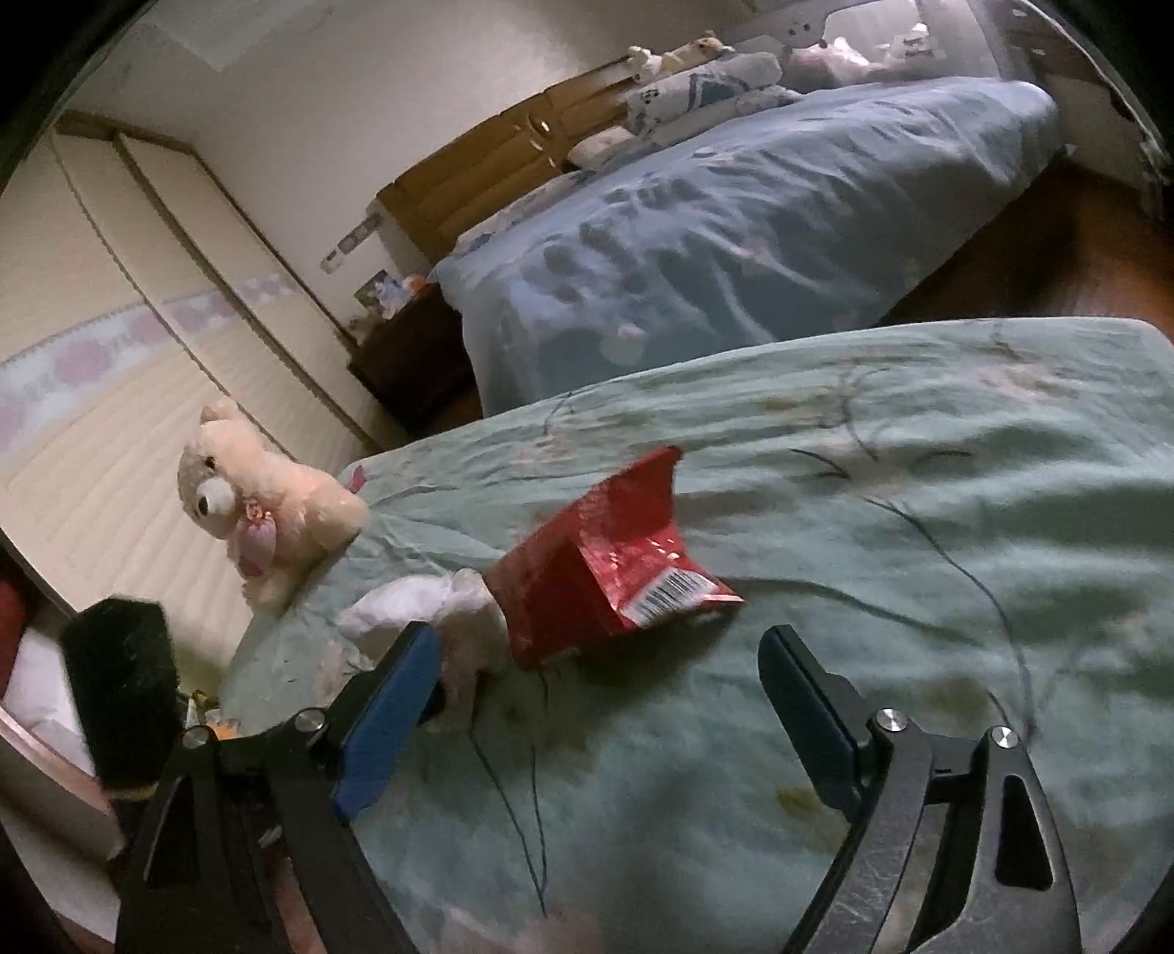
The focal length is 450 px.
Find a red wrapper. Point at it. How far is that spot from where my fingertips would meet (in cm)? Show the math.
Where the fingertips would meet: pixel (598, 627), depth ≈ 12.9 cm
Red wrapper: pixel (605, 571), depth ≈ 13.1 cm
Ahead = object depth - fingertip depth = 13.1 - 12.9 = 0.2 cm
Right of the fingertips ≈ 0.2 cm
Down from the fingertips ≈ -1.6 cm
Straight-line distance = sqrt(ahead^2 + right^2 + down^2) = sqrt(0.2^2 + 0.2^2 + (-1.6)^2) = 1.6 cm
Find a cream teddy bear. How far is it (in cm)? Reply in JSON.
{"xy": [283, 514], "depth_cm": 33.5}
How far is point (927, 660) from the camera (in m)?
0.091
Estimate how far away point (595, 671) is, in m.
0.150
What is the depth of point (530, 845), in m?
0.116
